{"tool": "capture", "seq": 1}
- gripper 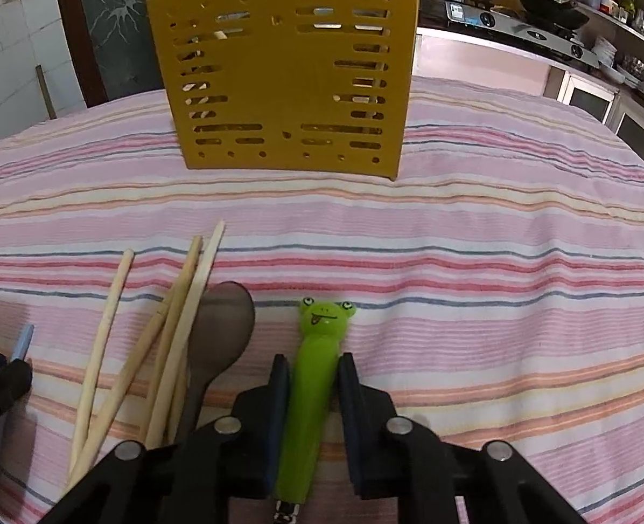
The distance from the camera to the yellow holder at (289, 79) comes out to 169 mm.
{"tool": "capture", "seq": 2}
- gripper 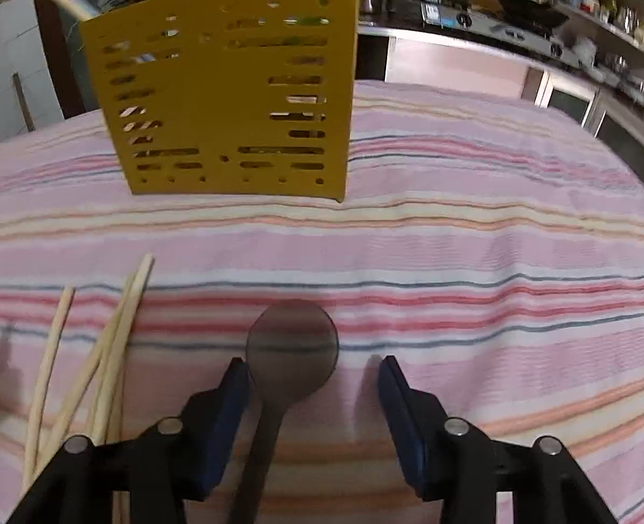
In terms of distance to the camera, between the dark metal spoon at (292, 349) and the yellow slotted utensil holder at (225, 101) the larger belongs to the yellow slotted utensil holder.
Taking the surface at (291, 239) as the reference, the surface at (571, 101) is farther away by 722 mm.
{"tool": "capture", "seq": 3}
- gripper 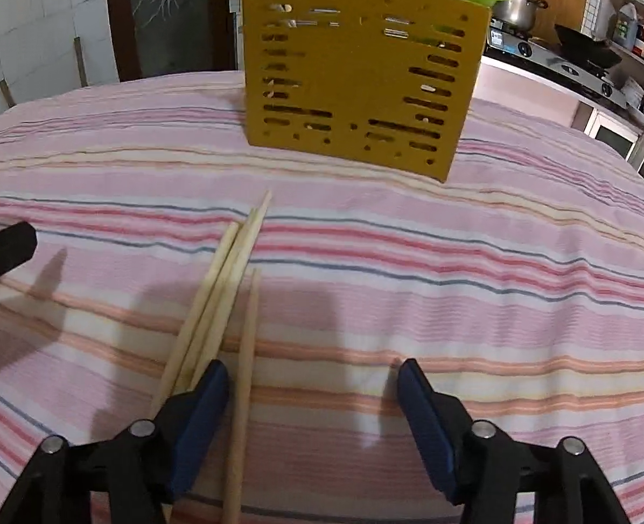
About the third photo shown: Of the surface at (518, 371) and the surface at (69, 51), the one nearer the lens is the surface at (518, 371).
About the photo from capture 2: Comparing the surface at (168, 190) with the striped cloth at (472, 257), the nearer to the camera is the striped cloth at (472, 257).
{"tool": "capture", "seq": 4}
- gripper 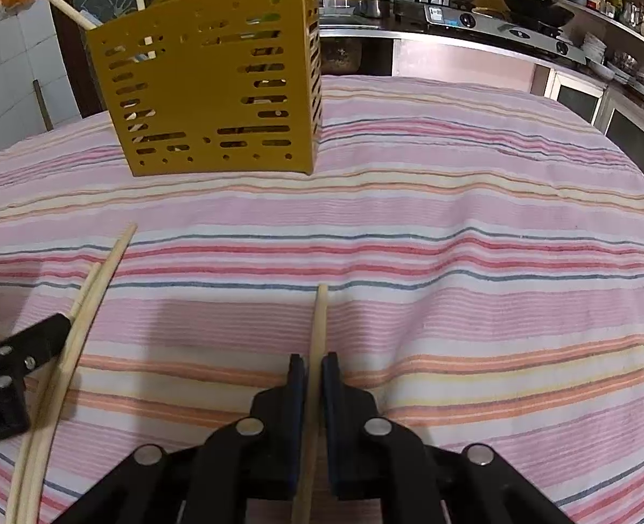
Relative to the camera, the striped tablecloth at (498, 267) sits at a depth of 149 mm.
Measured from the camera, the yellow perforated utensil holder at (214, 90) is 180 mm away.
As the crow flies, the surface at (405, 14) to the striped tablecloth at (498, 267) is 1195 mm.
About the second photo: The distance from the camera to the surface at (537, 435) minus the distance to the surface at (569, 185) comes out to -123 mm.
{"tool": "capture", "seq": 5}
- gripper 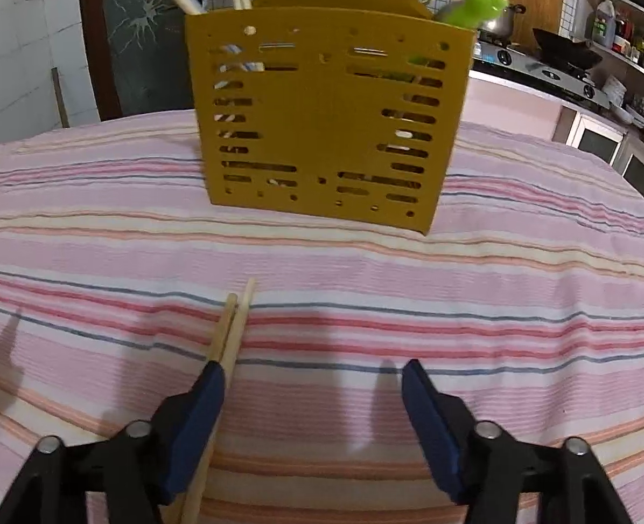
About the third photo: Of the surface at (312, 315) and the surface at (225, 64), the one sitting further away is the surface at (225, 64).
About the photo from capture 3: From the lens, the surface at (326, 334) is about 132 mm away.
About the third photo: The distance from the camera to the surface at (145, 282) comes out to 143 mm.
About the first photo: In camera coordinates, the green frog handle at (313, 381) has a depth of 107 mm.
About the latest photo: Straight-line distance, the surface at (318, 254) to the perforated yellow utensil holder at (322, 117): 75 mm.
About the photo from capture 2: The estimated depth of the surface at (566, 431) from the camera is 102 mm.
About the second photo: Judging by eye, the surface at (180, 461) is 64 mm from the camera.
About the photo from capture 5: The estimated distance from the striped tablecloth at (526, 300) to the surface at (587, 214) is 167 mm.
